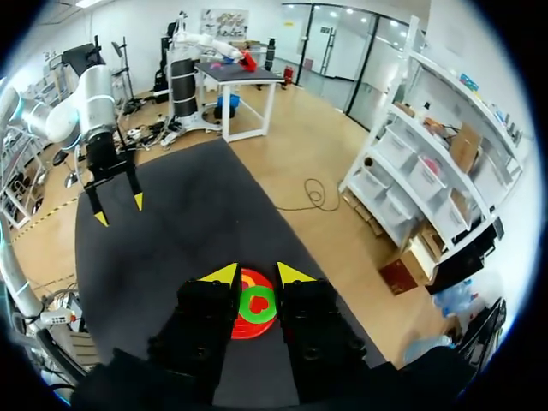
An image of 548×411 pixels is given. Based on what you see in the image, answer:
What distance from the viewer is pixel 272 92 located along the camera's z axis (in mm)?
1695

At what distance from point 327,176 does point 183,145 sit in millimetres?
1555

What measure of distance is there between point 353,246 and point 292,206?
60.5 cm

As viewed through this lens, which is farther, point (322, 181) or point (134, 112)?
point (134, 112)

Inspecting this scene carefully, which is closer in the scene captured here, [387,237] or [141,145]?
[387,237]

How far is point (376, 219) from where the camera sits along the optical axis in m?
1.419

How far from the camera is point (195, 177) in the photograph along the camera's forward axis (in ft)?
1.855

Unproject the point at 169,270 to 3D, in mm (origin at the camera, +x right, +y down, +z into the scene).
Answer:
(-233, 175, 383)

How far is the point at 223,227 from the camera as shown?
1.562ft

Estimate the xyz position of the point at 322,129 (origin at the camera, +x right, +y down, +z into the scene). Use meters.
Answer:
(0.819, -0.981, 2.313)

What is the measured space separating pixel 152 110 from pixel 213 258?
2.877 meters

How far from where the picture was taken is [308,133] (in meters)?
2.192

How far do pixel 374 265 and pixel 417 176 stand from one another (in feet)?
2.549

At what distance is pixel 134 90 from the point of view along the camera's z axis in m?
2.389

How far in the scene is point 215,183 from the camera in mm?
560

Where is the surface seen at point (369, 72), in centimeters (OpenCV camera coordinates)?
(196.7, -237.6, 231.0)

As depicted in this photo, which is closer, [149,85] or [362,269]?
[362,269]

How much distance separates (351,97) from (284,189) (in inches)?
109.71

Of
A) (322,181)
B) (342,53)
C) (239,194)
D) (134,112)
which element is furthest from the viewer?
(342,53)

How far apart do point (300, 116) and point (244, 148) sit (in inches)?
48.18

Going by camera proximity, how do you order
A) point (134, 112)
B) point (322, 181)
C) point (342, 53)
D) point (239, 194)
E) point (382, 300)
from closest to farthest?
point (239, 194) → point (382, 300) → point (322, 181) → point (134, 112) → point (342, 53)

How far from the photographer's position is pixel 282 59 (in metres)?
3.551

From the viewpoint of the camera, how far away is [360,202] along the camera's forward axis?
5.066 feet
